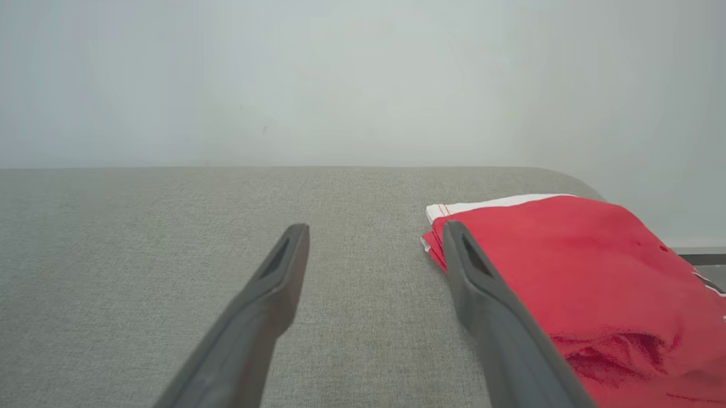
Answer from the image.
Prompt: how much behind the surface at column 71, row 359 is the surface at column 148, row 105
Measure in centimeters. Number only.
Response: 37.5

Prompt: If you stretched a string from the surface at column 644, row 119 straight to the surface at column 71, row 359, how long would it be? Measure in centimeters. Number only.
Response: 82.8

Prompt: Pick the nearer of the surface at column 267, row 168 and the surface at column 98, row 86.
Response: surface at column 267, row 168

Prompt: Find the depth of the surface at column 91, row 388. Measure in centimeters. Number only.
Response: 20.7

